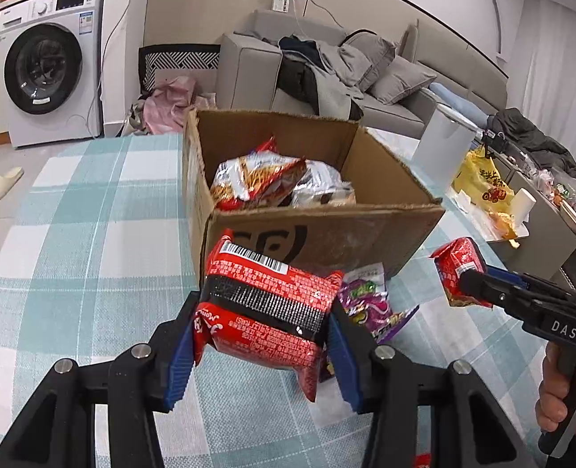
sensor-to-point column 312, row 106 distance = 5.1 ft
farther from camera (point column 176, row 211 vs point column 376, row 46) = point column 376, row 46
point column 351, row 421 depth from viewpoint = 0.7 ft
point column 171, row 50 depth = 5.8 ft
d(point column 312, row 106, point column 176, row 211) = 4.7 ft
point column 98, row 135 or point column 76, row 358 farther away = point column 98, row 135
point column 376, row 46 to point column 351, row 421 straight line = 7.3 ft
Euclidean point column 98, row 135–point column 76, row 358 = 6.3 ft
